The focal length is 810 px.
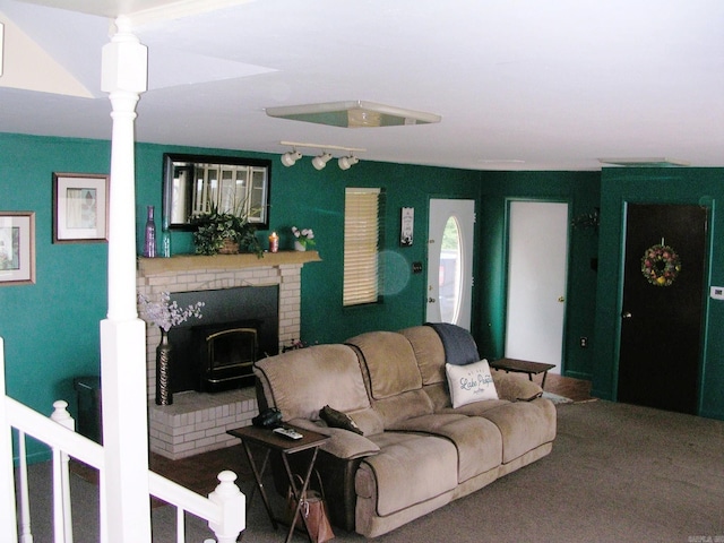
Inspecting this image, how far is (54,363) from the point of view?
5594mm

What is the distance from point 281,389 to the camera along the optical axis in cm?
491

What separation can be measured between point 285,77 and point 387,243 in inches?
222

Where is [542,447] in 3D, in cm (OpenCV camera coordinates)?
(132, 129, 589)

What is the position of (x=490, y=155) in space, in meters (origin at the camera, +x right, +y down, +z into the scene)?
(0.98, -0.88, 6.13)

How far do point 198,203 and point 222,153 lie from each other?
1.52 ft

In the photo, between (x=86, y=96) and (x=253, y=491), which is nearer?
(x=86, y=96)

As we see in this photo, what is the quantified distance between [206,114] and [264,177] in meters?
3.06

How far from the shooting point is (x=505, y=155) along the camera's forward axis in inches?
240

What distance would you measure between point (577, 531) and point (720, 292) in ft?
10.9

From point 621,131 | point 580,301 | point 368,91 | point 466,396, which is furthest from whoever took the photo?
point 580,301

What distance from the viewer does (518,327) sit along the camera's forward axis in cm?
915

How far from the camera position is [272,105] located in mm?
3285

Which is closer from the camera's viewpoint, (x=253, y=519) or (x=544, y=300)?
(x=253, y=519)

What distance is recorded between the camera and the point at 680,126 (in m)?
3.63

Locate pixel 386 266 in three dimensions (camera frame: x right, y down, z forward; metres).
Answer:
(0.25, -0.05, 8.20)

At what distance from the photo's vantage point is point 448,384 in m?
6.09

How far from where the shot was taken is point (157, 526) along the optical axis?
458 centimetres

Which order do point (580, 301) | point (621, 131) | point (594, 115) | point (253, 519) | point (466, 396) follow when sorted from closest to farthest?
1. point (594, 115)
2. point (621, 131)
3. point (253, 519)
4. point (466, 396)
5. point (580, 301)

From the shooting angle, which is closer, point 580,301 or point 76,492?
point 76,492

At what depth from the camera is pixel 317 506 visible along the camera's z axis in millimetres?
4352

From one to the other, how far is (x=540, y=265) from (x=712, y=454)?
3224 millimetres

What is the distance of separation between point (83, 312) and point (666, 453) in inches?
176
